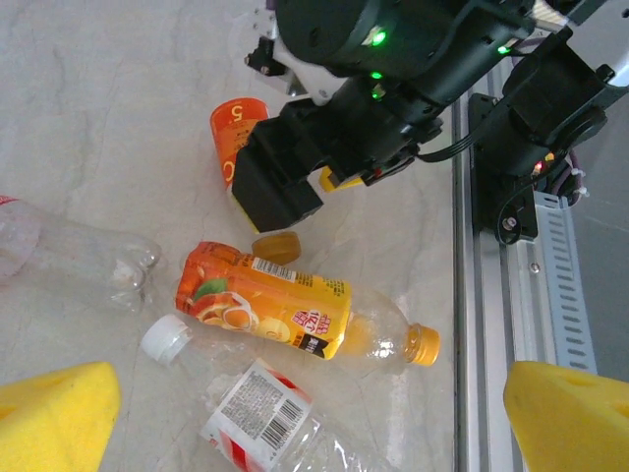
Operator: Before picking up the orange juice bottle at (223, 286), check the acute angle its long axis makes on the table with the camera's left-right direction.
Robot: Roughly 5 deg
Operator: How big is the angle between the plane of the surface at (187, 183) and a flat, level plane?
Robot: Roughly 0 deg
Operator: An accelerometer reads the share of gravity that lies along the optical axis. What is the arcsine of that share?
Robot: Roughly 61 deg
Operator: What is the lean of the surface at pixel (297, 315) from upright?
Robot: Roughly 62 deg
